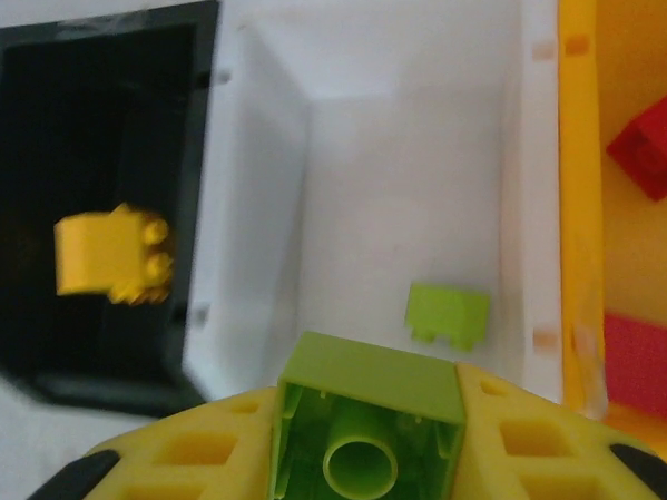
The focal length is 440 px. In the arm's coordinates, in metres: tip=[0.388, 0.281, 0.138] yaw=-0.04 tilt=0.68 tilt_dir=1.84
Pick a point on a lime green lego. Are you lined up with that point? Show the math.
Lime green lego: at (373, 394)
Where the gripper would land if it went straight down: (358, 400)
Error right in the picture: about 0.008 m
Error up in the picture: about 0.005 m
Picture right, in the arm's axes = (cos(yaw), sin(yaw)) = (cos(-0.04), sin(-0.04)) = (0.999, -0.040)
Picture up, in the arm's axes = (-sin(yaw), cos(yaw)) = (0.040, 0.999)
Move = error right * picture right + error up * picture up = 0.008 * (0.999, -0.040) + 0.005 * (0.040, 0.999) = (0.008, 0.005) m
New position = tip + move = (0.388, 0.281) + (0.008, 0.005) = (0.396, 0.286) m
Length of the move = sqrt(0.008^2 + 0.005^2) = 0.009 m
Lined up (within 0.02 m)? 0.009 < 0.02, so yes
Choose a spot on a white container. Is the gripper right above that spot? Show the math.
White container: at (379, 134)
Where the gripper would land if it went straight down: (358, 400)
Error right in the picture: about -0.015 m (as if seen from straight overhead; perspective puts the point's pixel right of the landing spot)
Error up in the picture: about 0.110 m
Picture right, in the arm's axes = (cos(yaw), sin(yaw)) = (cos(-0.04), sin(-0.04)) = (0.999, -0.040)
Picture up, in the arm's axes = (-sin(yaw), cos(yaw)) = (0.040, 0.999)
Move = error right * picture right + error up * picture up = -0.015 * (0.999, -0.040) + 0.110 * (0.040, 0.999) = (-0.011, 0.110) m
New position = tip + move = (0.388, 0.281) + (-0.011, 0.110) = (0.377, 0.391) m
Length of the move = sqrt((-0.011)^2 + 0.110^2) = 0.111 m
Lined up (within 0.02 m)? 0.111 >= 0.02, so no
